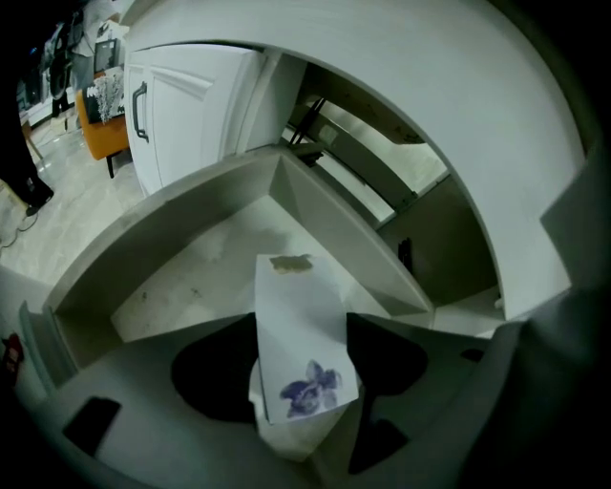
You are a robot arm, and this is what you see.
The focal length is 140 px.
[request] Tell me the distance between the camera and the packet at <300, 343>.
1: 7.8 cm 2: 4.3 cm 3: 2.3 cm 4: 14.4 cm
[reply] 1
[request] distance camera pixel <296, 252>
1: 7.3 cm 2: 3.6 cm 3: 14.9 cm
[reply] 3
[request] What is the true 3D distance from the packet at <300, 343> to the open drawer at <190, 278>?
1: 9.9 cm 2: 3.1 cm 3: 5.5 cm
[reply] 1
[request] From where this photo was taken, how far away is the open drawer at <190, 278>?
1: 5.5 cm 2: 17.9 cm 3: 9.9 cm
[reply] 3
[request] Tell me the distance between the camera and pixel <292, 165>.
1: 12.0 cm 2: 51.3 cm 3: 24.8 cm 4: 105.8 cm
[reply] 1
